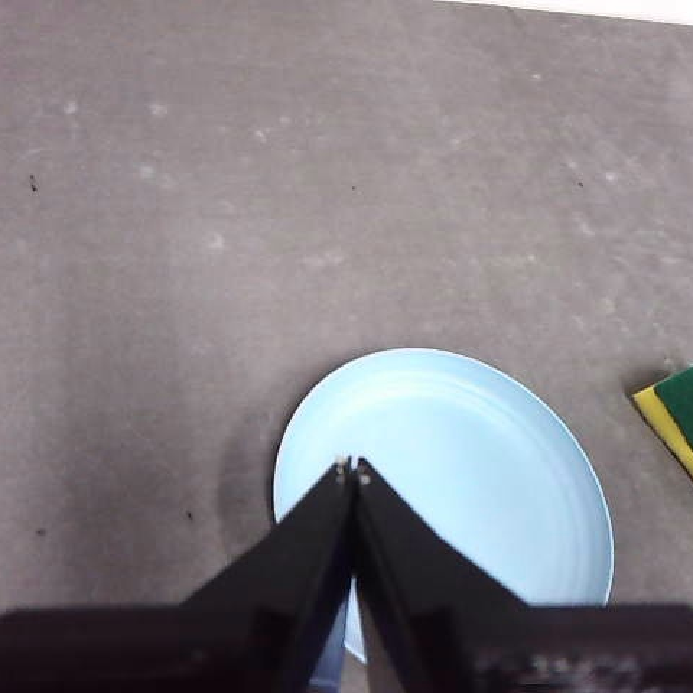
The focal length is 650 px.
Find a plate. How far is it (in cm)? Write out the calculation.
Position in the image: (482, 461)
Edge pixels: (295, 413), (608, 515)
Span in the image = √((608 - 295)² + (515 - 413)²) = 329 px
Physical span ≈ 19.7 cm
Distance from the camera = focal length × physical span / span in the image = 650 × 19.7 / 329 = 38.9 cm
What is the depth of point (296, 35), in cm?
64.4
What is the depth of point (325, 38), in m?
0.653
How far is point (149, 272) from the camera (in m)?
0.445
